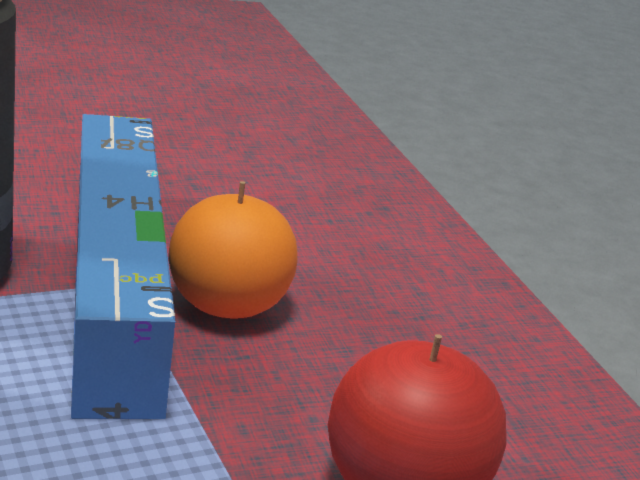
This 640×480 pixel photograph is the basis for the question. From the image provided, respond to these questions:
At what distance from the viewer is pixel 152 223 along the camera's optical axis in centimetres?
45.6

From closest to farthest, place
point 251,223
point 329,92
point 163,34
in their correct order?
point 251,223, point 329,92, point 163,34

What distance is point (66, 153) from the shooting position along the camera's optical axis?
2.043ft

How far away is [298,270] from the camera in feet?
1.765

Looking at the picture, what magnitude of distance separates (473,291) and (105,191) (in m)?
0.198

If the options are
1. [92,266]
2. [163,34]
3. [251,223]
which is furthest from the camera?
[163,34]

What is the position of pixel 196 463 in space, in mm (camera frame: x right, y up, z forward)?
(-47, -84, 392)

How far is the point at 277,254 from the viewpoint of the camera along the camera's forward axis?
0.464 meters

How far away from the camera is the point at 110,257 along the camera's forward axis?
1.393 ft

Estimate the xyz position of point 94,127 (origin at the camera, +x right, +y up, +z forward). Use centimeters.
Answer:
(-11.7, 5.9, 54.1)

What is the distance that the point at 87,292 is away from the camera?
398 mm

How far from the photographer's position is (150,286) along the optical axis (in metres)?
0.409

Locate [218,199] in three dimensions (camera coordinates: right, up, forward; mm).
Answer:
(-46, 18, 474)

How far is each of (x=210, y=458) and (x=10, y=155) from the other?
165mm

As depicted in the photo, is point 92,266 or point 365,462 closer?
point 365,462

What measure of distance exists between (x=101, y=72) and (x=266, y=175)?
0.191m

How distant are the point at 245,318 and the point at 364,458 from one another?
145 millimetres

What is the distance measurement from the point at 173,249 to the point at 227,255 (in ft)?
0.098

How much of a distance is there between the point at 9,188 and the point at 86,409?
118 millimetres

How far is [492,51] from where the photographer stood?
4.125 m

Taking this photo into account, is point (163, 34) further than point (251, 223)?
Yes

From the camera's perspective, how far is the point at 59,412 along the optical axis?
0.407m

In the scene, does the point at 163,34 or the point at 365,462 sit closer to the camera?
the point at 365,462
